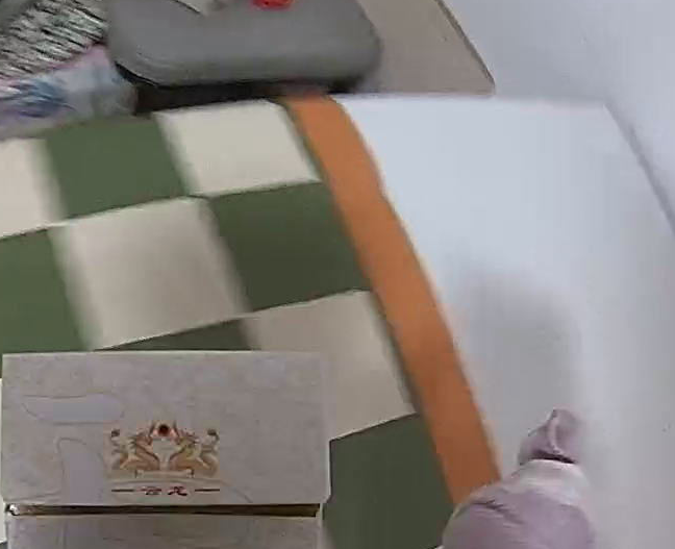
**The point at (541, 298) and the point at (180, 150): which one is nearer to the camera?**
the point at (180, 150)

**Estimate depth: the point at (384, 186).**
409 millimeters

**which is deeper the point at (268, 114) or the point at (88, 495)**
the point at (268, 114)

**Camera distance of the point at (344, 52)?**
900 millimeters

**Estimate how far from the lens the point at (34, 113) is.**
784 millimeters

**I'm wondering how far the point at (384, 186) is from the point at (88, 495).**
335 millimeters

